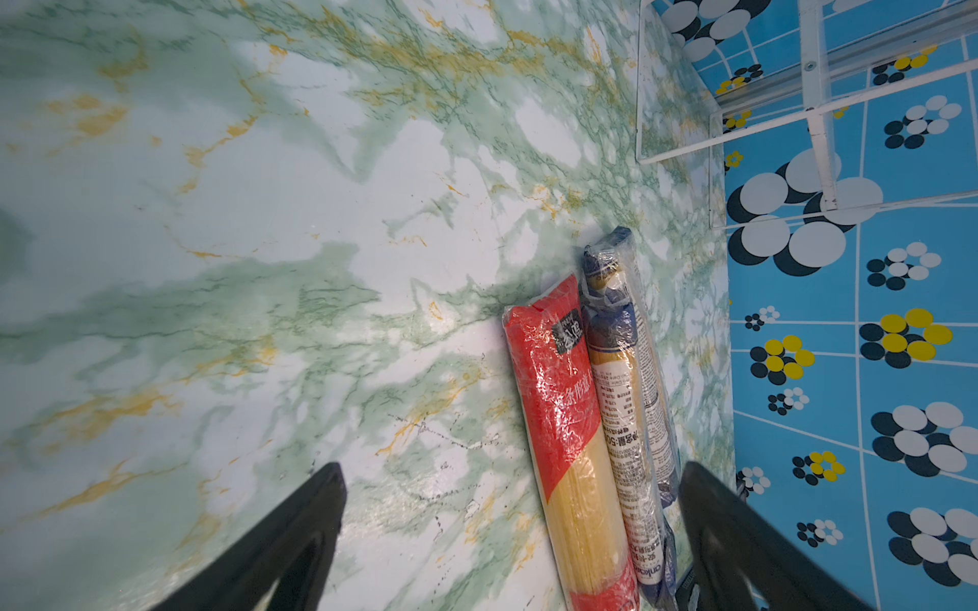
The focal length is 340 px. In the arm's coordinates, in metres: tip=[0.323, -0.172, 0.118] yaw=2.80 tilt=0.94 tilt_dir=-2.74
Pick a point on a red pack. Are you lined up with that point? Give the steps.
Red pack: at (561, 403)
Going straight down, the gripper lands at: (352, 412)
Gap right in the picture ~ 0.124 m
Gap up in the picture ~ -0.010 m (measured in the arm's xy plane; from this camera angle, the point appears above the landing spot)
Picture right, in the arm's axes = (cos(yaw), sin(yaw)) = (cos(2.80), sin(2.80)) = (-0.942, 0.335)
Picture up, in the arm's axes = (-sin(yaw), cos(yaw)) = (-0.335, -0.942)
Move = gap right * picture right + gap up * picture up = 0.124 * (-0.942, 0.335) + (-0.010) * (-0.335, -0.942) = (-0.113, 0.051) m
Target = tip + move = (0.323, -0.172) + (-0.113, 0.051) = (0.210, -0.121) m
Length of the move = sqrt((-0.113)**2 + 0.051**2) = 0.124 m
Lined up (within 0.02 m)? 0.124 >= 0.02, so no
